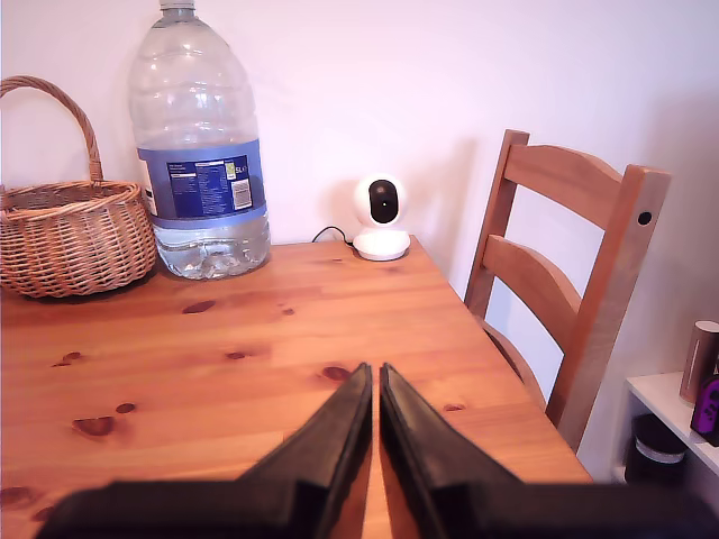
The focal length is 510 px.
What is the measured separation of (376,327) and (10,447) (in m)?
0.324

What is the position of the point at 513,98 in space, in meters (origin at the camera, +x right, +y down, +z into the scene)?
(0.204, -0.242, 0.709)

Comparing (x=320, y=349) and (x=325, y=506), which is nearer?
(x=325, y=506)

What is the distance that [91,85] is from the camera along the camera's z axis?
614 millimetres

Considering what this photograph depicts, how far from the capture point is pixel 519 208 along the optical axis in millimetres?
783

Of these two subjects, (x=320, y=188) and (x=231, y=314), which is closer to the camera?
(x=231, y=314)

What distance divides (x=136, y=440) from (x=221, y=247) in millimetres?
286

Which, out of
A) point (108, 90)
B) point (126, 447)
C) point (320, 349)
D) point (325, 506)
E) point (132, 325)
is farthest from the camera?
point (108, 90)

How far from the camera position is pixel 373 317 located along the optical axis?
0.554 meters

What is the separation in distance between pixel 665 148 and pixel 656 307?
0.284 meters

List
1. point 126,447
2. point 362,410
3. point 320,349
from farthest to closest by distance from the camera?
point 320,349 > point 126,447 > point 362,410

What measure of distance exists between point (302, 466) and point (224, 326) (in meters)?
0.487

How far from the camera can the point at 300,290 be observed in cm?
63.2

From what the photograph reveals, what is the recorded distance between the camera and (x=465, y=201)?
0.759 meters

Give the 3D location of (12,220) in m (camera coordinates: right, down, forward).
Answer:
(-0.363, -0.053, 0.523)

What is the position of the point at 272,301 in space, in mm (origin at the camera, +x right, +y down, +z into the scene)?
(-112, 35, 602)

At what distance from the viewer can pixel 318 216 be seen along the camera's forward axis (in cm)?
73.9

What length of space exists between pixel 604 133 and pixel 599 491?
796 mm

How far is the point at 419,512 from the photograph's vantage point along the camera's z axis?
8.1cm

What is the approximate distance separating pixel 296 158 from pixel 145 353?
1.088 feet

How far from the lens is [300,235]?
2.451ft

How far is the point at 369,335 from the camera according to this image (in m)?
0.517
